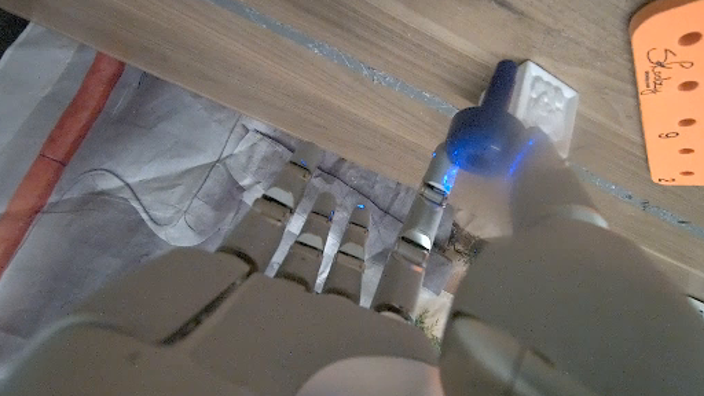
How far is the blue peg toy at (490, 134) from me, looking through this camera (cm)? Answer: 12.5
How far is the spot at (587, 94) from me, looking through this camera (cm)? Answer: 23.3
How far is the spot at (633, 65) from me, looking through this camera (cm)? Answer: 20.1
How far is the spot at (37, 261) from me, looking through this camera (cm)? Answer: 44.4
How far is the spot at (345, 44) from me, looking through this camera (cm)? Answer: 28.2
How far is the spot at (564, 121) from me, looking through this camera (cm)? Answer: 22.9
